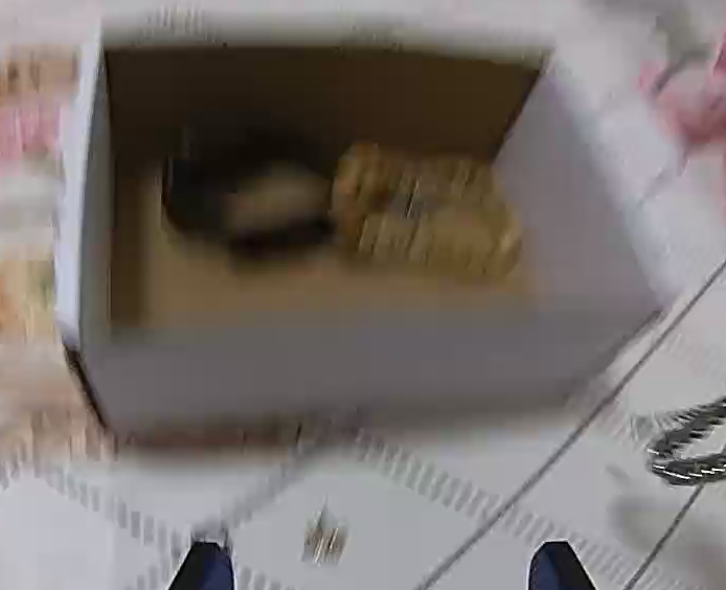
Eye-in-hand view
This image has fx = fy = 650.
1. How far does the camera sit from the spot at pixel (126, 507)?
about 18.5 centimeters
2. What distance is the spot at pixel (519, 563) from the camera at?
about 20.4 centimeters
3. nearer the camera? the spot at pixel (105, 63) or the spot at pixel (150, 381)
the spot at pixel (150, 381)
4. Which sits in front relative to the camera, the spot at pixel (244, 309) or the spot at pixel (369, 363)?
the spot at pixel (369, 363)
